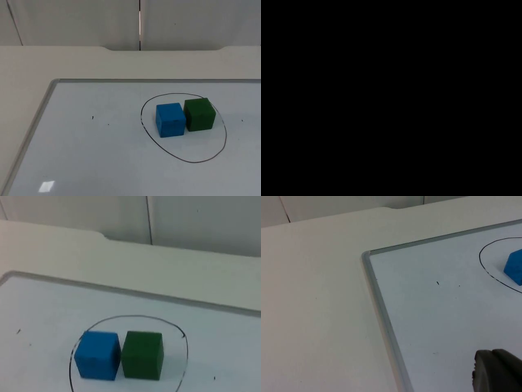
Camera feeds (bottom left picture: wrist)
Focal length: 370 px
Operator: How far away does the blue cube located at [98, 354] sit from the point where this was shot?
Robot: Approximately 49.8 centimeters.
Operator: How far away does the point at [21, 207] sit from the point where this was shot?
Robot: Approximately 92.4 centimeters.
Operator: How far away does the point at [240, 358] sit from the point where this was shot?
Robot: Approximately 52.9 centimeters.
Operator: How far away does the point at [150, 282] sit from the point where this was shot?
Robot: Approximately 70.2 centimeters.
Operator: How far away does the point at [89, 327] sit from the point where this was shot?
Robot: Approximately 61.8 centimeters.
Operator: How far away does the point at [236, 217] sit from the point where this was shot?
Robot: Approximately 73.0 centimeters.
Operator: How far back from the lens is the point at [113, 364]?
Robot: Approximately 51.1 centimeters.
